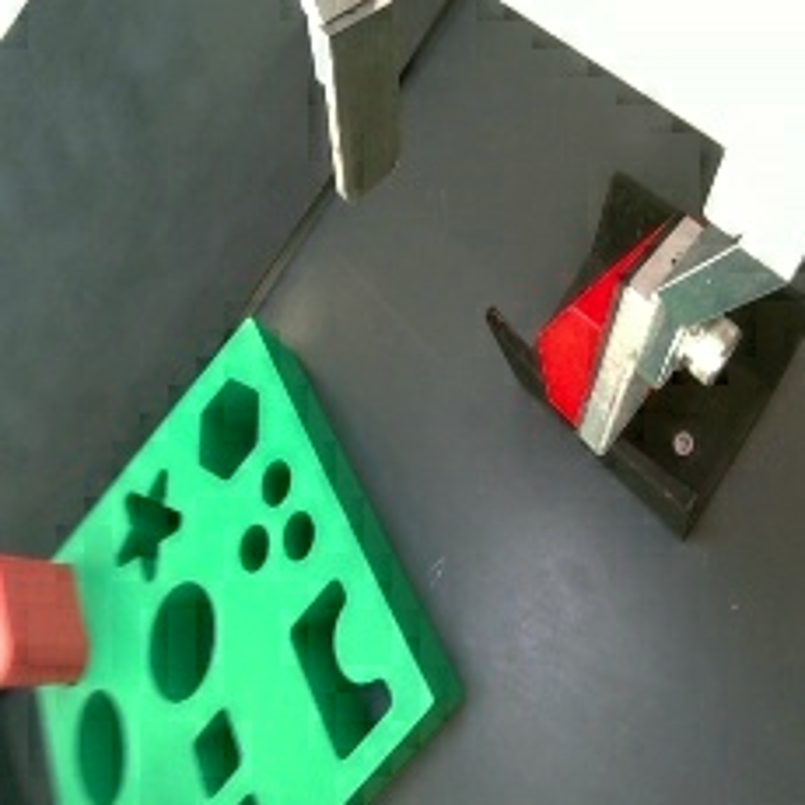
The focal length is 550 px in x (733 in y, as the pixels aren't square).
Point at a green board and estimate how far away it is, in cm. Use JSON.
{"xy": [264, 656], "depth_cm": 31.2}
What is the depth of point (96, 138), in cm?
39.4
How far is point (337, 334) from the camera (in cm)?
41.2
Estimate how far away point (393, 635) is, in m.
0.287
